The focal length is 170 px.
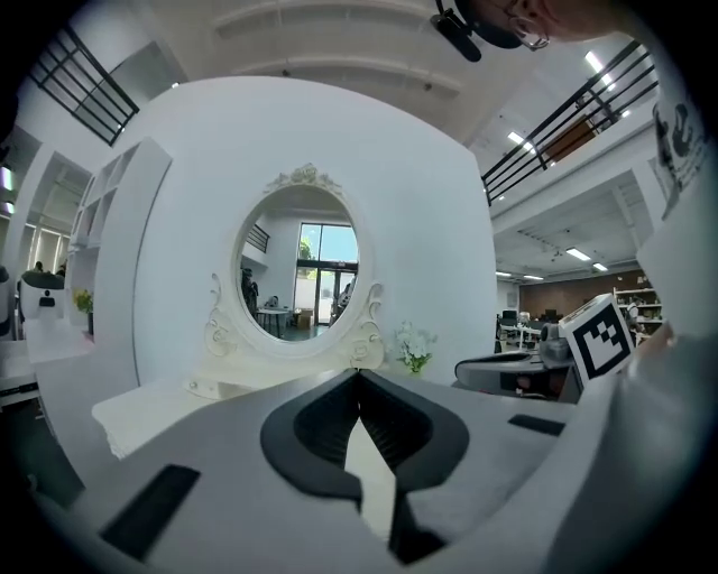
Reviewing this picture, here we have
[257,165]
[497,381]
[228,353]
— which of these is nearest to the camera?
[497,381]

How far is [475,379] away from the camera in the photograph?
0.160m

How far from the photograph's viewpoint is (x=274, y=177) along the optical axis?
0.577 metres

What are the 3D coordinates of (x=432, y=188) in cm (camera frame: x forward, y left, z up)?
(69.3, -34.2, 46.1)

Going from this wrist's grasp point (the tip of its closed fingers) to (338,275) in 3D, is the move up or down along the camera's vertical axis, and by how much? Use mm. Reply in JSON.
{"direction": "up", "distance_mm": 96}

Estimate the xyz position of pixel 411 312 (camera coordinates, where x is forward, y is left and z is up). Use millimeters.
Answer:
(614, -194, -94)

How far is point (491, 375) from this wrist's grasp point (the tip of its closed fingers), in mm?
145

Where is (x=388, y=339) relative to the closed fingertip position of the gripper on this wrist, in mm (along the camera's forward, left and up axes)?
(476, -97, -133)

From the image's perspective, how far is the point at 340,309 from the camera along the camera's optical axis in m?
0.580

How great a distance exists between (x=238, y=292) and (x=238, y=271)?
0.076 meters

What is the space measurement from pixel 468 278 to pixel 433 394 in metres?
0.763

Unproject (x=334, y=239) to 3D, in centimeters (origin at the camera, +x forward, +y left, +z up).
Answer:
(61.6, 9.1, 17.9)

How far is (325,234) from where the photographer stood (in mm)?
623

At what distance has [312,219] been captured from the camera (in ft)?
2.062

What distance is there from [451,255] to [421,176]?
39.8 cm

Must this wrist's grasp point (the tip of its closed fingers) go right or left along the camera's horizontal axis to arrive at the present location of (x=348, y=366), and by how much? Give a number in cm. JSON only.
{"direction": "left", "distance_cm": 4.5}

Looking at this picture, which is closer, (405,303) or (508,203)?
(405,303)

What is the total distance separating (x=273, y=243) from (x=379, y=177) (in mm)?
520

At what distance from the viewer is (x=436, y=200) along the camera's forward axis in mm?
690

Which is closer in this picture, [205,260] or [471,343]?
[205,260]

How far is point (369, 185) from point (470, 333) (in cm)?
77.0

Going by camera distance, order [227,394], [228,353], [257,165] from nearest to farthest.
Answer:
[227,394] < [228,353] < [257,165]

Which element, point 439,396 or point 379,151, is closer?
point 439,396

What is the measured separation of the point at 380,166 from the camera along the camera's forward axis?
65.7 cm

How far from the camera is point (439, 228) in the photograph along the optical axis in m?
0.675

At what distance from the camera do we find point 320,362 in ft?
1.764

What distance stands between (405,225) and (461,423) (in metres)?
0.683
